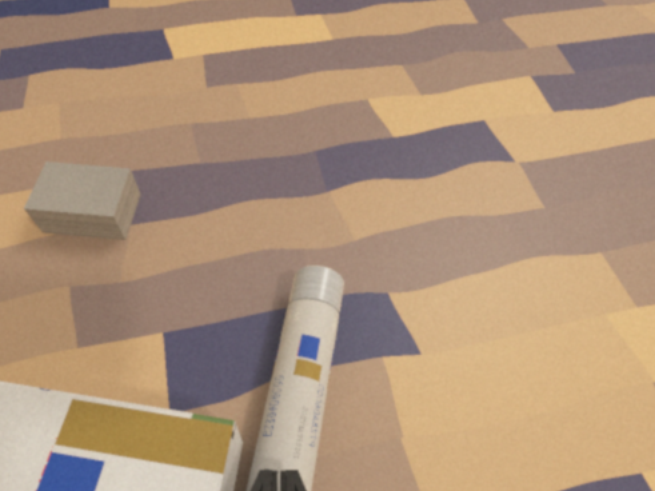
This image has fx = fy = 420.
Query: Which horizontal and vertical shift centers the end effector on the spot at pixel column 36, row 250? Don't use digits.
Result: ten centimetres left, then five centimetres up
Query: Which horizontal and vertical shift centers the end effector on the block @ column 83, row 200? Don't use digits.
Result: eight centimetres left, then seven centimetres up
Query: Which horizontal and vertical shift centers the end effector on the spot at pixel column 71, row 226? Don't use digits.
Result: eight centimetres left, then six centimetres up
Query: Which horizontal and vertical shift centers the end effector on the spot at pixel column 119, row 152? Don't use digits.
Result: eight centimetres left, then nine centimetres up
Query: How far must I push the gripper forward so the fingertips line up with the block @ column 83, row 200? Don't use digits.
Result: seven centimetres
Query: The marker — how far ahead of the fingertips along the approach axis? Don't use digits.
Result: two centimetres
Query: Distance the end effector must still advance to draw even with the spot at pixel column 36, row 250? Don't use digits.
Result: eight centimetres
